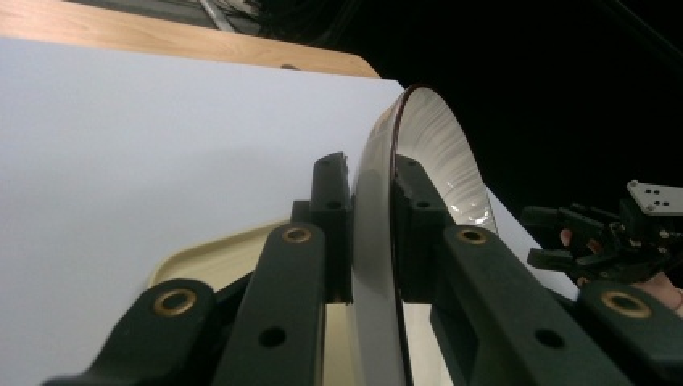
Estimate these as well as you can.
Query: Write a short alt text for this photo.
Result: Black gripper jaws pinching a dark-rimmed white dish over a pale tray.
Query: Work out how far the plate near column 432, row 137 is from the camera's viewpoint. (in inches)
Result: 7.3 inches
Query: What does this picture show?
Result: A black robotic gripper holds a white dish with a dark rim on its edge above a beige tray on a white surface, with another black gripper at the right.
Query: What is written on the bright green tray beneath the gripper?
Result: The tray is beige rather than bright green, and no writing can be seen on it.
Query: Calculate the distance from the surface at column 421, row 198 to the plate near column 432, row 137. (in inches)
Result: 4.2 inches
